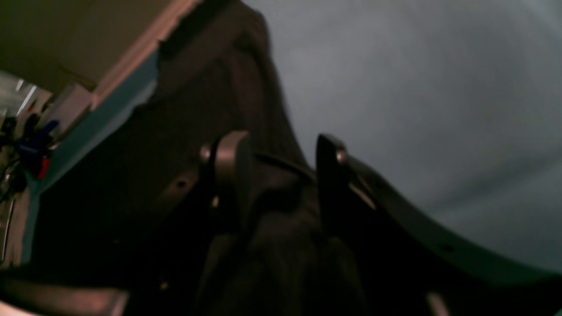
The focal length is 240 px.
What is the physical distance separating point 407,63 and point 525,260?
0.146m

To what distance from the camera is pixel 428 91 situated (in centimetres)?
17.2

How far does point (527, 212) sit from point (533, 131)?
4.7 centimetres

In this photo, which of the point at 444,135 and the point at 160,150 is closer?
the point at 444,135

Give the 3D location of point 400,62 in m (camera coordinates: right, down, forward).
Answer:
(0.094, -0.076, 0.192)

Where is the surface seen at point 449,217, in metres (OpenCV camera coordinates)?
(0.099, 0.036, 0.143)

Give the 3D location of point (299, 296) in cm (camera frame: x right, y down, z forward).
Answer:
(1.2, 9.8, 17.0)

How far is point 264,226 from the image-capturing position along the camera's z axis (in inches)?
7.84

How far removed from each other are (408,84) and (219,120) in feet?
0.646

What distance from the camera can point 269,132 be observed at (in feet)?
0.775

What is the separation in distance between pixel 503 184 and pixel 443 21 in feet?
0.430

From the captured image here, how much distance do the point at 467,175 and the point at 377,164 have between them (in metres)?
0.053

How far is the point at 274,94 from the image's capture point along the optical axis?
9.88 inches

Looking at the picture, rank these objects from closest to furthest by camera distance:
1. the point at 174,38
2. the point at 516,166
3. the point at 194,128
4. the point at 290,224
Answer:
the point at 516,166, the point at 290,224, the point at 194,128, the point at 174,38

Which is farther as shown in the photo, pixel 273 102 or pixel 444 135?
pixel 273 102

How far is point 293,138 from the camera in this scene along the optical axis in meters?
0.219

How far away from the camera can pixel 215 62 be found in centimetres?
32.7

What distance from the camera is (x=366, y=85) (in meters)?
0.200

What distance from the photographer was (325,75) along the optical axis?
0.227 m

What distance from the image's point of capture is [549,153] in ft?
0.421

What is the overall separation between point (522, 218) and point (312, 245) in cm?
12.2

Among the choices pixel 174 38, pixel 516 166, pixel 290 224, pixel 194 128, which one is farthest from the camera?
pixel 174 38

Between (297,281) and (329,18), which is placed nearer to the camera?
(297,281)
